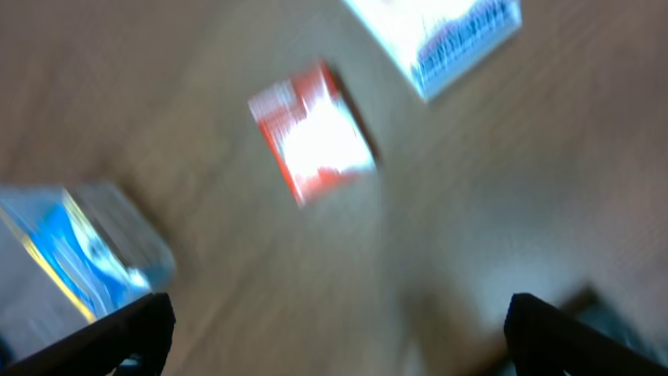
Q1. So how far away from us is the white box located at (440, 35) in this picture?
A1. It's about 9.2 in away.

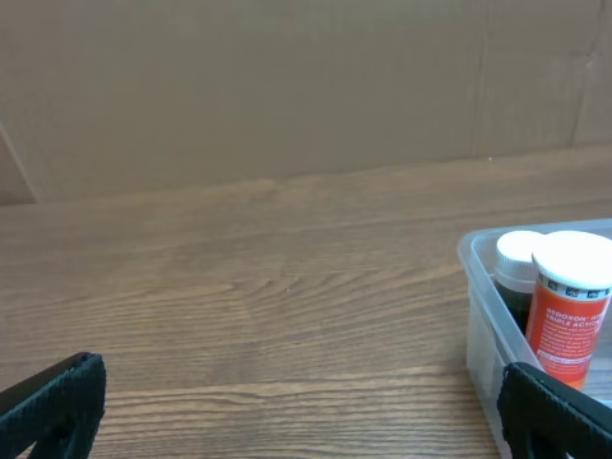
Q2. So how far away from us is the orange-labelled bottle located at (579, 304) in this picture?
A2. It's about 6.4 in away.

